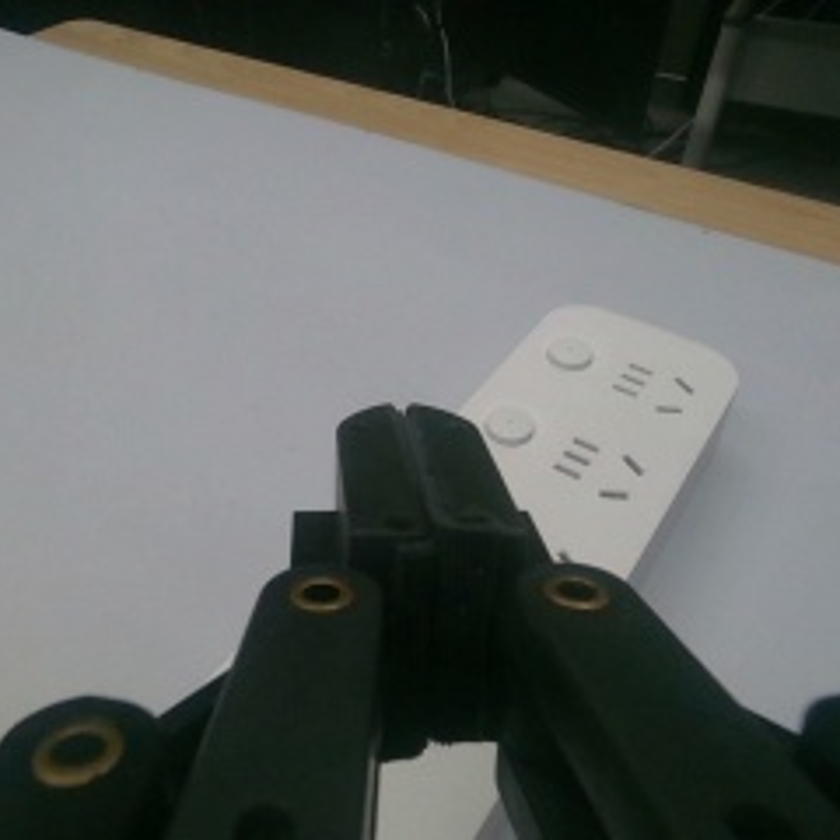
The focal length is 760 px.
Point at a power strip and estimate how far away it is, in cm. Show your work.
Position in the image: (600, 407)
Edges: (494, 374), (683, 481)
Apparent size = sqrt((683 - 494)^2 + (481 - 374)^2) = 217 px
Actual size ≈ 6.8 cm
Distance = focal length * actual size / apparent size = 760 * 6.8 / 217 = 23.8 cm
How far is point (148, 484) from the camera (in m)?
0.264
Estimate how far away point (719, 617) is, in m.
0.222
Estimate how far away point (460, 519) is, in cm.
7.7
